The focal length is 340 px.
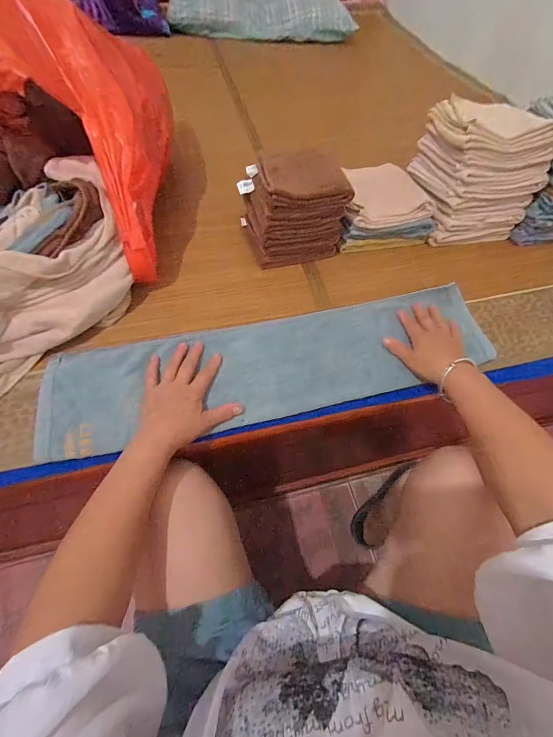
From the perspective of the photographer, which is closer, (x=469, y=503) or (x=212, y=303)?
(x=469, y=503)

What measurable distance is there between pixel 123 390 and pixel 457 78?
1.56 m

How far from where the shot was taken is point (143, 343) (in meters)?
0.50

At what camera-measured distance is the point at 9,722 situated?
20.7 centimetres

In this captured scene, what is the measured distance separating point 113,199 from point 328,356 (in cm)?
38.5

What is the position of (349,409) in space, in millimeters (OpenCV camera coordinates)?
(107, 60, 495)

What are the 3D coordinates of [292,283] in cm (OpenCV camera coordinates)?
(2.8, -15.1, 60.0)

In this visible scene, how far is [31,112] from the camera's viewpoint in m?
0.50

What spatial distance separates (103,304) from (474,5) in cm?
193.3

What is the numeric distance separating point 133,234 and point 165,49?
970 millimetres

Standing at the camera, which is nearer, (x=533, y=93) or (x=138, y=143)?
(x=138, y=143)

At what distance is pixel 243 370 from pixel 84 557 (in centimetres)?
28.5

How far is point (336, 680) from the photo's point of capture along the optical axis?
27.6cm

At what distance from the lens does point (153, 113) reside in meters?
0.54

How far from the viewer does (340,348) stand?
1.730 feet

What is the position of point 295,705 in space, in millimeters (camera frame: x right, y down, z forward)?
(15, 257, 256)

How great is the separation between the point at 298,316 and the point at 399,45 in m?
1.44

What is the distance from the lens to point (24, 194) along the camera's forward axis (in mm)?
476

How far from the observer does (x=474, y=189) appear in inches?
23.24

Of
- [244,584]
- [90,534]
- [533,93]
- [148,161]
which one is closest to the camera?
[90,534]

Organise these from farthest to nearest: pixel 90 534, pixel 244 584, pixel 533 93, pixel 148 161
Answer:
pixel 533 93, pixel 148 161, pixel 244 584, pixel 90 534

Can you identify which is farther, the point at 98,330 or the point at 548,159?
the point at 548,159

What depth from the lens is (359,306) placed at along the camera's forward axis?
574 mm
